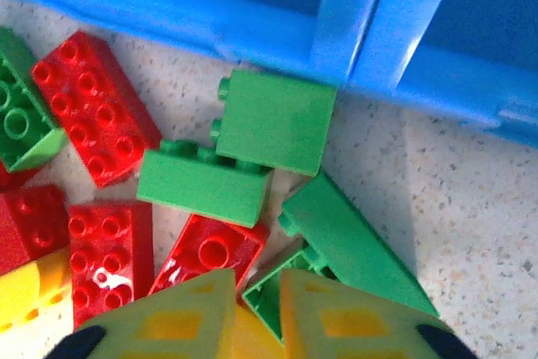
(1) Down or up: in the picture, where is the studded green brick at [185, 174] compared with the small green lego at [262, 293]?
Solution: up
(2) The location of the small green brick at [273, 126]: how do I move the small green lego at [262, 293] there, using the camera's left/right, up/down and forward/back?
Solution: right: 0.003m, up: 0.066m, back: 0.017m
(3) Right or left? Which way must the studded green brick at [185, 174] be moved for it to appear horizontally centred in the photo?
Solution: right
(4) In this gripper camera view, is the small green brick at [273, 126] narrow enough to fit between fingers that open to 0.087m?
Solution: yep
